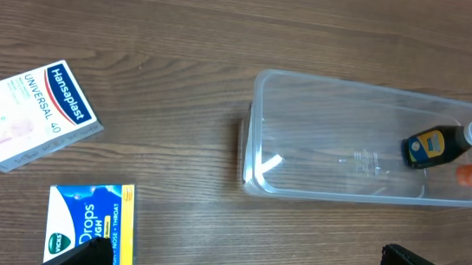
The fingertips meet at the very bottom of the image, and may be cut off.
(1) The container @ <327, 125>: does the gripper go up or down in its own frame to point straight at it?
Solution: down
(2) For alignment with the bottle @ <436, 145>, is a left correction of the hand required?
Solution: no
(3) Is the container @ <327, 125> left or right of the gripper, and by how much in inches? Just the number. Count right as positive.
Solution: 4.8
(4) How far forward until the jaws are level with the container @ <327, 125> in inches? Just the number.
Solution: 12.6
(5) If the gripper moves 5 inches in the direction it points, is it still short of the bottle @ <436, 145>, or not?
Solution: yes
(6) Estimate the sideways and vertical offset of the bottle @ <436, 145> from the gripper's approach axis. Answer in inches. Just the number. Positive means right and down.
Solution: (10.1, 3.2)
